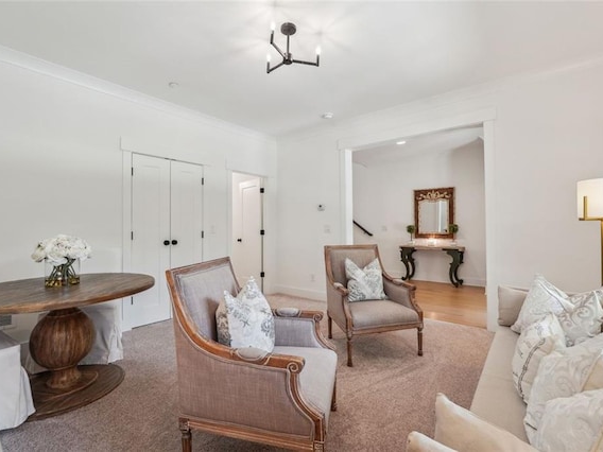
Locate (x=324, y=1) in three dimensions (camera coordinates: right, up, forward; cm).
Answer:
(15, 152, 206)

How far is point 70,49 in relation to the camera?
102 inches

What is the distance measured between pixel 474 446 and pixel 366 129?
13.3 feet

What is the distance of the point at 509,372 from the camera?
141 centimetres

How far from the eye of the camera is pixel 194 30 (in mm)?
2354

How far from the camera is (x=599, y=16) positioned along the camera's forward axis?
2244mm

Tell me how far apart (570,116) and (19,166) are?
5.14m

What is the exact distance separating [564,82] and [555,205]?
1.19 metres

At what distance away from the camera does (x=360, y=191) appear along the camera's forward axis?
7.15 meters

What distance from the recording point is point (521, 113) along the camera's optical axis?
3.15 meters

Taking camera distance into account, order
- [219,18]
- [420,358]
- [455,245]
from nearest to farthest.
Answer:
[219,18] < [420,358] < [455,245]

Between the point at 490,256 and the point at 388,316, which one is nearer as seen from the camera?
the point at 388,316

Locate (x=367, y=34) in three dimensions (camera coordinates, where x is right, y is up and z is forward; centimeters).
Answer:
(52, 152, 240)

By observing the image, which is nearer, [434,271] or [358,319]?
[358,319]

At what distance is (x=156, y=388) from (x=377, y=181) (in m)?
5.88

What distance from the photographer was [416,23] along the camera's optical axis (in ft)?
7.54

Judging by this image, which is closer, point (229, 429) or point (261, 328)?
point (229, 429)

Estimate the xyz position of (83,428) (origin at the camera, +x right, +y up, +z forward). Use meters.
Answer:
(-1.28, -1.19, 1.77)

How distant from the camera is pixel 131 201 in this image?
11.3 ft

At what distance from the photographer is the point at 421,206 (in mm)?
6307

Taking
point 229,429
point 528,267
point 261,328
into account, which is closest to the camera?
point 229,429

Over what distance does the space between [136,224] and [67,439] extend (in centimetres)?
226

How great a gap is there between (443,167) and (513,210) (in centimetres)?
311
